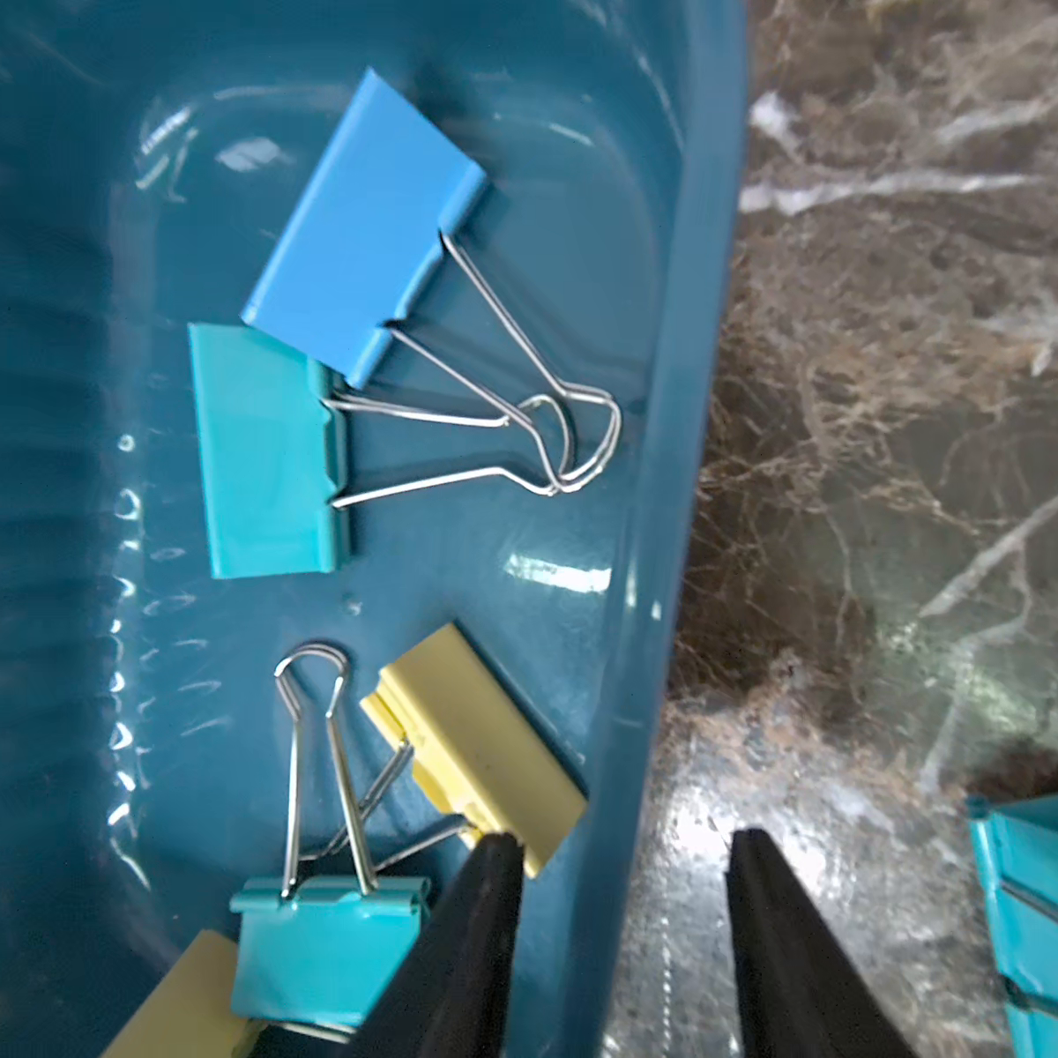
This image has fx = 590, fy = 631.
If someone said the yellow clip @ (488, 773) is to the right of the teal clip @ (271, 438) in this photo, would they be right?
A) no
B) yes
B
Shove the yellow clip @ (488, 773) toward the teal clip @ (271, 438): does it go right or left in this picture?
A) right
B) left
B
